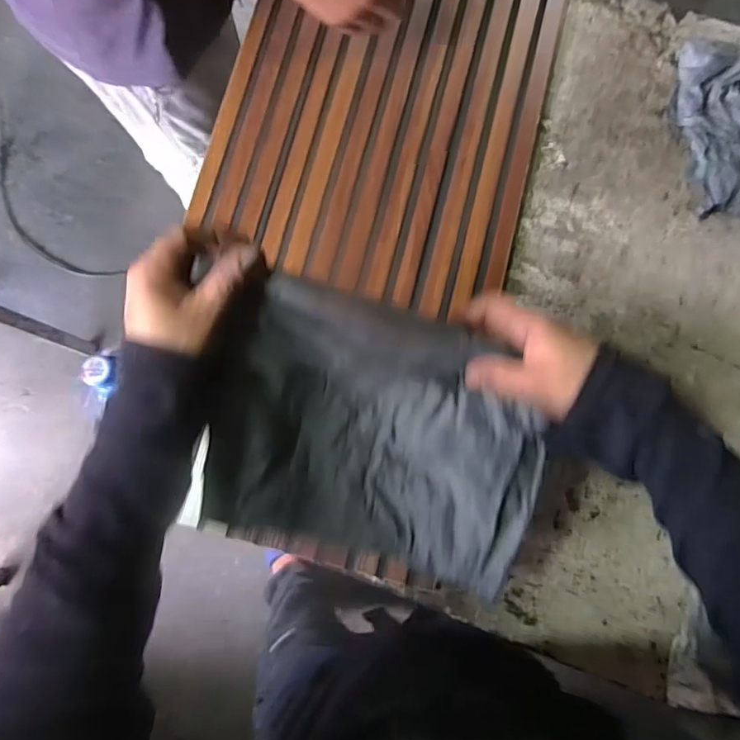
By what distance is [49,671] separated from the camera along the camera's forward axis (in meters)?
0.265

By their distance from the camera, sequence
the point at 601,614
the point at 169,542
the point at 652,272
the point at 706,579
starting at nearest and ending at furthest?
the point at 706,579, the point at 601,614, the point at 652,272, the point at 169,542

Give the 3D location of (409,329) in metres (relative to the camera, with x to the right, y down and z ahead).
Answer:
(0.027, -0.028, 0.353)

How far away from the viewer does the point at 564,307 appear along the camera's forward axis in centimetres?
57.7

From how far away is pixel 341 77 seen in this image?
0.617 metres

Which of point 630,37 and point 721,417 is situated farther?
point 630,37

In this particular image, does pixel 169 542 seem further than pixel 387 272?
Yes

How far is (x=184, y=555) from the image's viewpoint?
50.53 inches

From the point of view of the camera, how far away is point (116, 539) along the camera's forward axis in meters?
0.290

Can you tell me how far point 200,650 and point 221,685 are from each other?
98 mm

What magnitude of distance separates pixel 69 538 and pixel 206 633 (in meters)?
1.153

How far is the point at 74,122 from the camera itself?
1.575 meters

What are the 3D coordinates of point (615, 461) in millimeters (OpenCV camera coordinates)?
(166, 62, 341)

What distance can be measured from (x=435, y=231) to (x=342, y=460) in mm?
306

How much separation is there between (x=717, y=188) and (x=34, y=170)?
66.02 inches

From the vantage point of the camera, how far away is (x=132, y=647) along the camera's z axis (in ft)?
0.997

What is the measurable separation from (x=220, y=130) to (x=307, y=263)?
0.192 metres

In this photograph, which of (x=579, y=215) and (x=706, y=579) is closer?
(x=706, y=579)

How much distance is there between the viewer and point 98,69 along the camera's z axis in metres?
0.629

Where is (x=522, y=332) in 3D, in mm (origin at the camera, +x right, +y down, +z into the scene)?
(105, -26, 348)

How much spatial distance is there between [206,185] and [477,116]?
0.326 m

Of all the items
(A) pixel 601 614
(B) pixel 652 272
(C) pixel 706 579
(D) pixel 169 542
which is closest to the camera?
(C) pixel 706 579

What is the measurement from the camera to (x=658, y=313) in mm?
574
